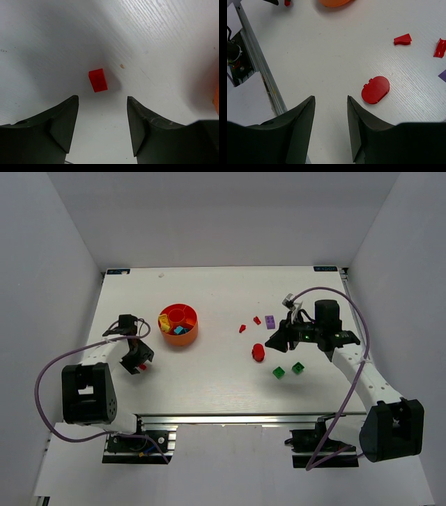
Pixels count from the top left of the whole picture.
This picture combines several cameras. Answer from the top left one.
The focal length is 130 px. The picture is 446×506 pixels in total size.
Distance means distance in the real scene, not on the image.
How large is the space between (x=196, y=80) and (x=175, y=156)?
15.2 cm

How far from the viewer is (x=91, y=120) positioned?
0.198 m

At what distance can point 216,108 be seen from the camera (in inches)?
6.37

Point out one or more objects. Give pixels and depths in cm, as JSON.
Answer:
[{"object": "red brick", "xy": [98, 80], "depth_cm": 14.9}]

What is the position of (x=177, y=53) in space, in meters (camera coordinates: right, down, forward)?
(0.077, -0.032, 0.145)

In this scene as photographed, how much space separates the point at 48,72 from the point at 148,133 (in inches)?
4.89

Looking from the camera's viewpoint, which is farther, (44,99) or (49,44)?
(44,99)

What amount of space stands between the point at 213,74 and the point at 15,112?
26.1cm

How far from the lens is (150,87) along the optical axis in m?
0.169

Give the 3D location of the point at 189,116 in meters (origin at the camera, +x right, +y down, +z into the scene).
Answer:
(0.129, 0.053, 0.208)

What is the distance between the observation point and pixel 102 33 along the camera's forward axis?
0.423ft

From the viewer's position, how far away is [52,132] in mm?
80

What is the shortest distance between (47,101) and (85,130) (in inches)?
2.98

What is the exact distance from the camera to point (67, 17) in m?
0.119

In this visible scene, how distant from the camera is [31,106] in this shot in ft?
0.575

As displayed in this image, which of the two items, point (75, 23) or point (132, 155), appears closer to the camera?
point (75, 23)

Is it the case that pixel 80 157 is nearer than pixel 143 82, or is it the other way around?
pixel 143 82

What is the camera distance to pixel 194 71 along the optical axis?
15.9 cm
